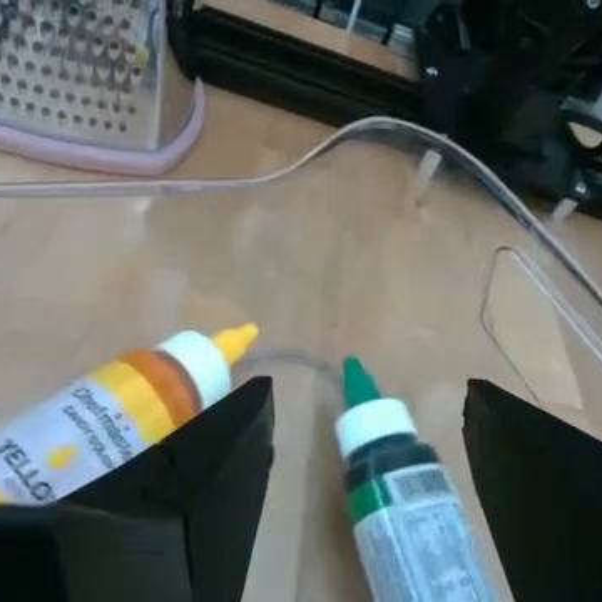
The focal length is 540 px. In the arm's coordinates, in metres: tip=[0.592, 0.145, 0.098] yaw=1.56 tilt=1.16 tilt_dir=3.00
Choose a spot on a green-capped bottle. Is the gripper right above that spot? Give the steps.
Green-capped bottle: at (387, 485)
Spot straight below the gripper: (260, 566)
Offset right in the picture ≈ 0.030 m
Offset up in the picture ≈ 0.014 m
Picture right, in the arm's axes = (cos(yaw), sin(yaw)) = (cos(1.56), sin(1.56)) = (0.011, 1.000)
Picture up, in the arm's axes = (-sin(yaw), cos(yaw)) = (-1.000, 0.011)
Move = offset right * picture right + offset up * picture up = 0.030 * (0.011, 1.000) + 0.014 * (-1.000, 0.011) = (-0.014, 0.030) m
New position = tip + move = (0.592, 0.145) + (-0.014, 0.030) = (0.578, 0.175) m
Length of the move = sqrt((-0.014)^2 + 0.030^2) = 0.033 m
Lined up (within 0.02 m)? 0.033 >= 0.02, so no
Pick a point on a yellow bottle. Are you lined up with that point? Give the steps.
Yellow bottle: at (94, 425)
Spot straight below the gripper: (260, 566)
Offset right in the picture ≈ -0.057 m
Offset up in the picture ≈ 0.020 m
Picture right, in the arm's axes = (cos(yaw), sin(yaw)) = (cos(1.56), sin(1.56)) = (0.011, 1.000)
Picture up, in the arm's axes = (-sin(yaw), cos(yaw)) = (-1.000, 0.011)
Move = offset right * picture right + offset up * picture up = -0.057 * (0.011, 1.000) + 0.020 * (-1.000, 0.011) = (-0.021, -0.057) m
New position = tip + move = (0.592, 0.145) + (-0.021, -0.057) = (0.571, 0.088) m
Length of the move = sqrt((-0.021)^2 + (-0.057)^2) = 0.061 m
Lined up (within 0.02 m)? 0.061 >= 0.02, so no
